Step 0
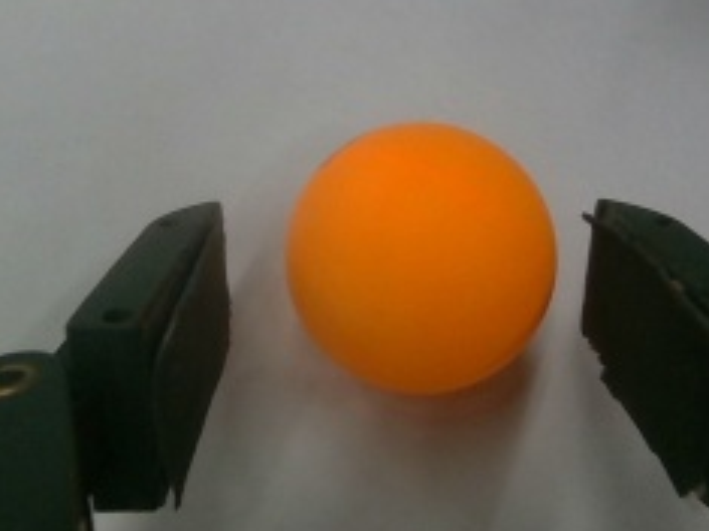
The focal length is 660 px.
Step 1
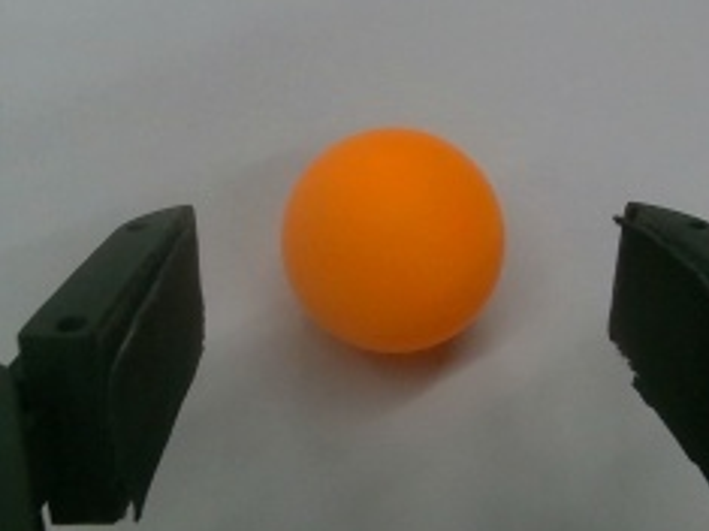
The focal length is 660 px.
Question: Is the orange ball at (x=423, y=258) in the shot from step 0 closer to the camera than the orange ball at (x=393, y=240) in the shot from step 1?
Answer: Yes.

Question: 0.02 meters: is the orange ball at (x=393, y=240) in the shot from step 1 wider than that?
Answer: Yes.

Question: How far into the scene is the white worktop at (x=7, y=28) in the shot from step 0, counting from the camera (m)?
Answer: 0.147 meters.

